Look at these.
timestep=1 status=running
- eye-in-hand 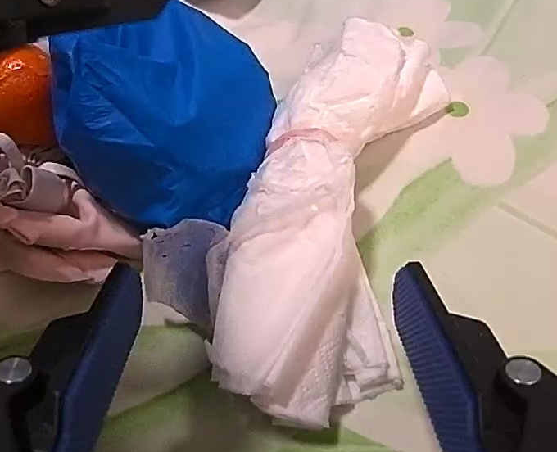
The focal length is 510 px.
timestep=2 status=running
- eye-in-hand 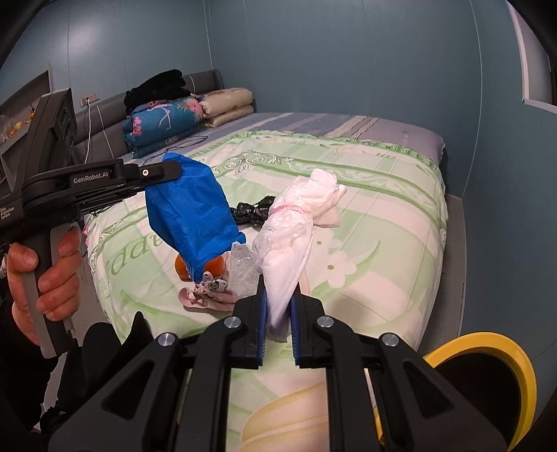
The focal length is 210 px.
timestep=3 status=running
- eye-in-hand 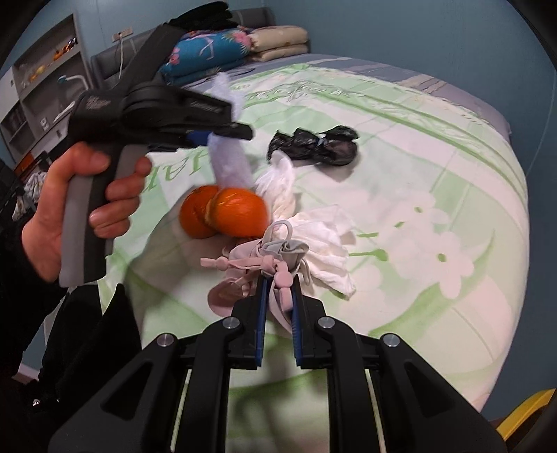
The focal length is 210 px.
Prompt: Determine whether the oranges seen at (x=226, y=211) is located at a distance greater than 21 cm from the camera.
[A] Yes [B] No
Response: [B]

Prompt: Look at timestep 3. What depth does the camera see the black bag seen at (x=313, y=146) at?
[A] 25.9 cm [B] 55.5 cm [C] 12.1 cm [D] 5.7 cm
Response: [A]

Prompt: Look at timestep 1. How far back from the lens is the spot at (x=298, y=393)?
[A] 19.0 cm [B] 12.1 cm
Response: [B]

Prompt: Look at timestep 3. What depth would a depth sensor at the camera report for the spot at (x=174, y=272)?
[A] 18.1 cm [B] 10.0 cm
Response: [A]

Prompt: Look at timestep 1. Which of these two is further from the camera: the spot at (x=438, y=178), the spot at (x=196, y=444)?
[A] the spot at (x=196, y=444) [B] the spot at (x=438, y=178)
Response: [B]

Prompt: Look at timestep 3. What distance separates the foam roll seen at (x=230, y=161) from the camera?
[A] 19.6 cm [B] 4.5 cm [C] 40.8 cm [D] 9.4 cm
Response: [A]

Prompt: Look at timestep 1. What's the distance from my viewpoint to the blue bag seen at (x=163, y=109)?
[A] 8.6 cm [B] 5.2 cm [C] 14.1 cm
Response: [C]

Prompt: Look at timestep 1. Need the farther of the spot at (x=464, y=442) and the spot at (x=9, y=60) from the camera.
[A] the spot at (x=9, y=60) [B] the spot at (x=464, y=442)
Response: [A]

